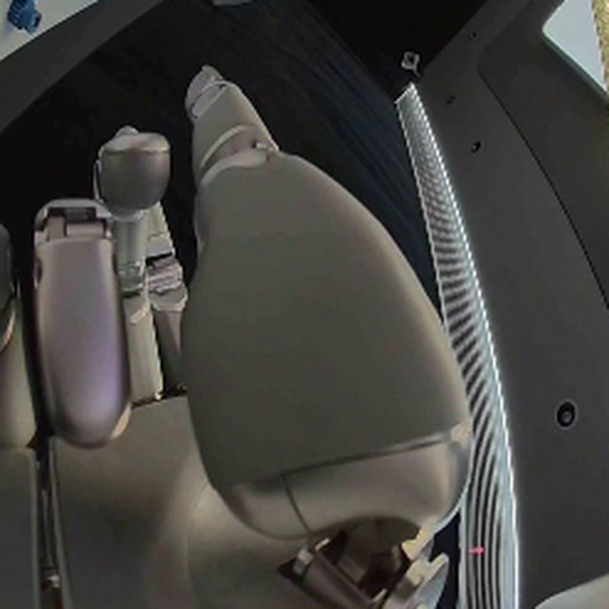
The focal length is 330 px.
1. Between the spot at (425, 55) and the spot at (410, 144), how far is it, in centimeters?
My estimate is 79.7 centimeters.
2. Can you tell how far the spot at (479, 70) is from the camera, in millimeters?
It's 2291 millimeters away.
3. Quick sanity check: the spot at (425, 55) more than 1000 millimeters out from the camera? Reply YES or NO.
YES
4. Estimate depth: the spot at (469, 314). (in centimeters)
171.6 centimeters from the camera.
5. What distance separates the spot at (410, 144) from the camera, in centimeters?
It's 263.9 centimeters away.
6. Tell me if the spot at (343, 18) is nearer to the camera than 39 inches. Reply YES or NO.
NO
